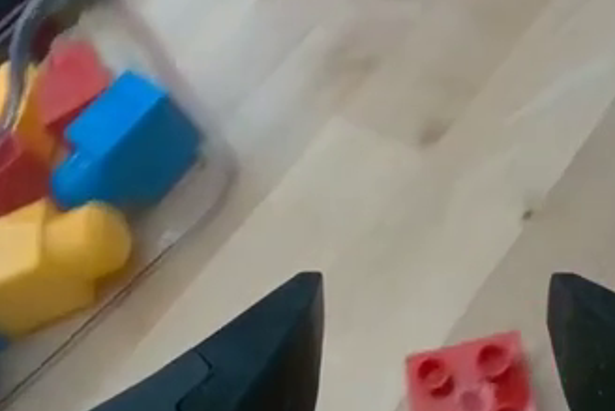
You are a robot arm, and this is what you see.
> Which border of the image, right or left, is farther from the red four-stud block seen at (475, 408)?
left
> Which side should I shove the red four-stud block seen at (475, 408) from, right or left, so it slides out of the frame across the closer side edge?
left
